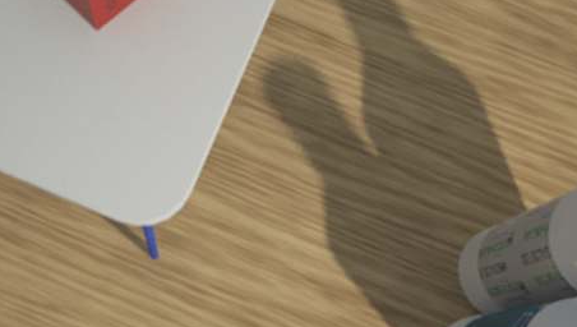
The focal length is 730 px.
Q1. What depth does the camera see point [558, 303] at?
A1. 17.6 in.

Q2. the depth at point [461, 114]?
A2. 25.6 in.

Q3. I'd like the distance from the camera to point [143, 40].
A3. 15.3 in.

Q4. For this image, is point [14, 270] less than 16 in away from the camera?
A4. No.

Q5. How far off is point [480, 289] from whoever took this picture?
A5. 22.7 in.

Q6. Camera distance of point [252, 68]?
A6. 25.0 in.

